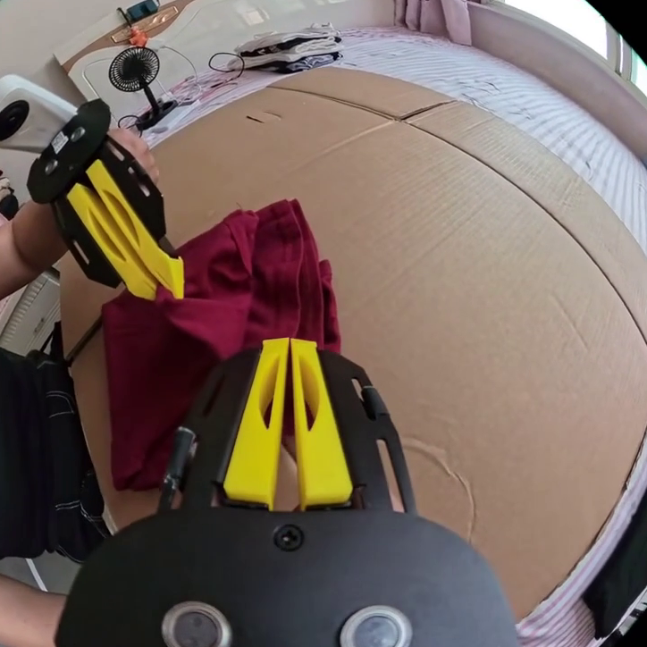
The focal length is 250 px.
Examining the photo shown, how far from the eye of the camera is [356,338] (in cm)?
32.7

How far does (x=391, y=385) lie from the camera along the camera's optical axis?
0.300m

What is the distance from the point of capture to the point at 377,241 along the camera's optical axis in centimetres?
38.7

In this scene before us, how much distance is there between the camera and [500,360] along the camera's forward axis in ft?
0.975

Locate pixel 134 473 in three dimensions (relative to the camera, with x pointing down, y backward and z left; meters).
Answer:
(0.193, -0.222, 0.241)

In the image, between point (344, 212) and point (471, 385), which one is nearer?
point (471, 385)

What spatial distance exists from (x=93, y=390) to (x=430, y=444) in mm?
593

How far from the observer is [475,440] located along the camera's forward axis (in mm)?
263

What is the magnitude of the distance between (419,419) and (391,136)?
62.4 cm

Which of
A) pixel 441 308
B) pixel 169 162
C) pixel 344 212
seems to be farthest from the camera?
pixel 169 162

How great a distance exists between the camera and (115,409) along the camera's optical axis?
0.897 ft

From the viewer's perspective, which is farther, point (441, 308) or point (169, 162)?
point (169, 162)

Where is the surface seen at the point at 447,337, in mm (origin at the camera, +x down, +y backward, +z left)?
(16, -317, -168)

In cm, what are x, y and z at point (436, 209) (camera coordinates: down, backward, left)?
(-20.5, -40.6, -20.7)

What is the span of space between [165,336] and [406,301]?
35.8 centimetres

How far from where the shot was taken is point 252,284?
33.7 centimetres

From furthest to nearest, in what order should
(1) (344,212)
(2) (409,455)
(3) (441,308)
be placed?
(1) (344,212) > (3) (441,308) > (2) (409,455)

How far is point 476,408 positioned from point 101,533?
2.354ft

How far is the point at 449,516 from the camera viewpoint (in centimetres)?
22.9

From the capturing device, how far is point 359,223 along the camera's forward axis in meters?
0.405

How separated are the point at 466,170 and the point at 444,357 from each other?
1.430ft

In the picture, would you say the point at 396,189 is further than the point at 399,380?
Yes

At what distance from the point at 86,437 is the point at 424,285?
662 millimetres
